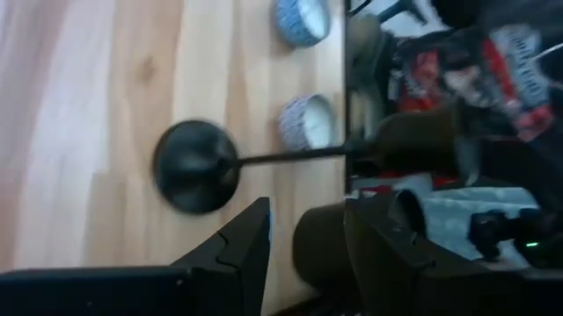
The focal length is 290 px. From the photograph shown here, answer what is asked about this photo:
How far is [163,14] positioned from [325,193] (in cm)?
25.0

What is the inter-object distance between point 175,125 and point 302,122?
0.367 ft

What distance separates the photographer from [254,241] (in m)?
0.07

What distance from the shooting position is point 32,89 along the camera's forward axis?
0.15 m

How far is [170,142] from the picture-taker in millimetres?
197

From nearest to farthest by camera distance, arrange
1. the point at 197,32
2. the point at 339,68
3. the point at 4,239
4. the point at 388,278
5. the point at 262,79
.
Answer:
the point at 388,278
the point at 4,239
the point at 197,32
the point at 262,79
the point at 339,68

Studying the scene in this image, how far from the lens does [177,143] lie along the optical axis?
0.656 ft

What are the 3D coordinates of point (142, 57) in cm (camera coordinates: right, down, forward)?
(-9.5, -7.0, 19.0)

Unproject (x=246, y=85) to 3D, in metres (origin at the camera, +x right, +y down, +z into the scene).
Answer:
(-0.034, -0.069, 0.261)

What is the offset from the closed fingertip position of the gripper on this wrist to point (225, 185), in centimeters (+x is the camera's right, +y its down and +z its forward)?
(-5.7, 0.1, 12.0)

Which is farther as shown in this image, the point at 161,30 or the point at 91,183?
the point at 161,30

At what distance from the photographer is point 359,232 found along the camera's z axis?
88 mm

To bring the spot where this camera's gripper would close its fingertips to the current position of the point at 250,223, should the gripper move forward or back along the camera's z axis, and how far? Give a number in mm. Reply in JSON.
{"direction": "back", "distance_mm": 29}

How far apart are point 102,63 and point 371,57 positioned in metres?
0.81

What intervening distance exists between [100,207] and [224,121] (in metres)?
0.11

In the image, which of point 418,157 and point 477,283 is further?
point 418,157

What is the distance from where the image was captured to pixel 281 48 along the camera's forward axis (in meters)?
0.30

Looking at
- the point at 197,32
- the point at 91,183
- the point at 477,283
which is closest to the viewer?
the point at 477,283

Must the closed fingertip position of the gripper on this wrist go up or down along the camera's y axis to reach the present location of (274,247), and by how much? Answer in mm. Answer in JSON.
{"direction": "down", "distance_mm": 67}

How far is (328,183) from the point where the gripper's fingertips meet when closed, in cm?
25.4

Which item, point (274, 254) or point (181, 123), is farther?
point (274, 254)

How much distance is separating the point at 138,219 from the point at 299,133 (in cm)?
15.1

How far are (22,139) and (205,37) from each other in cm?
14.2

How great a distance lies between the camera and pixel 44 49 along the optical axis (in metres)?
0.15

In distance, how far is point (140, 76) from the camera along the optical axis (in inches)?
7.43

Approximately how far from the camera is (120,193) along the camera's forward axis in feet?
0.58

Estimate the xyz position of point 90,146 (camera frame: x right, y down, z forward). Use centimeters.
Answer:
(-11.3, -0.9, 16.5)
